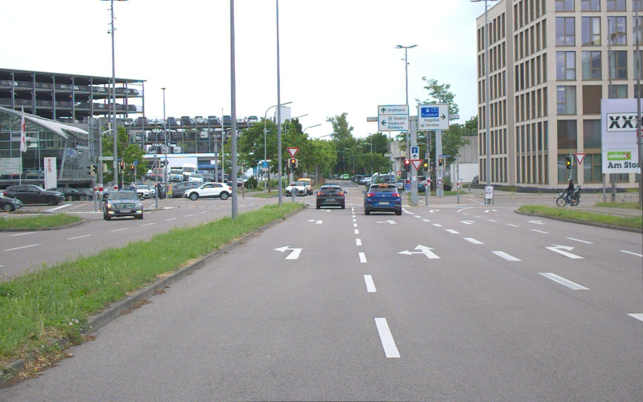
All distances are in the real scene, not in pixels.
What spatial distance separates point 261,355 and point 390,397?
2.25 meters

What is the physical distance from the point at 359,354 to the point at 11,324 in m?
3.06

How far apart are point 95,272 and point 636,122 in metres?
53.8

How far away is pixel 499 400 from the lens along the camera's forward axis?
823cm

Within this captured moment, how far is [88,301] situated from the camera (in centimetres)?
1316

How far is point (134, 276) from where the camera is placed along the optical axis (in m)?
15.8

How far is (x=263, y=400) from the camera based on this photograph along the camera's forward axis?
8179mm

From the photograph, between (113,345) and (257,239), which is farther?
(257,239)

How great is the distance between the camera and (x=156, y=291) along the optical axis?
49.9 feet

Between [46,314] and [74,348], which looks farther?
[46,314]

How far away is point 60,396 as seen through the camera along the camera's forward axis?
325 inches

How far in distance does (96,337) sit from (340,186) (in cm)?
5707

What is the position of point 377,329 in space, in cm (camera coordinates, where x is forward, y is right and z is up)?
(1204, 61, -138)

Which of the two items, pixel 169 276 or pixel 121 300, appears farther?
pixel 169 276

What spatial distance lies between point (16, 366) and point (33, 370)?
6.7 inches

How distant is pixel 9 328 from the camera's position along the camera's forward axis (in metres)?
9.99

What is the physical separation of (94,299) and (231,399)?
5.61m

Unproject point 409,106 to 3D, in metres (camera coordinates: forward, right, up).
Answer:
(76.88, 6.00, 6.00)

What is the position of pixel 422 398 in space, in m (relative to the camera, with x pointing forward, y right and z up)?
(8.18, 0.74, -1.43)

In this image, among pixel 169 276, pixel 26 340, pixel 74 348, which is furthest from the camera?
pixel 169 276

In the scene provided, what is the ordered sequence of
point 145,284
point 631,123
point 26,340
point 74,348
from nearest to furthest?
point 26,340 < point 74,348 < point 145,284 < point 631,123

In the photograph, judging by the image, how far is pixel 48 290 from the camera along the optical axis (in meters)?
14.1

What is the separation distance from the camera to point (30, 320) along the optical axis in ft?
33.5
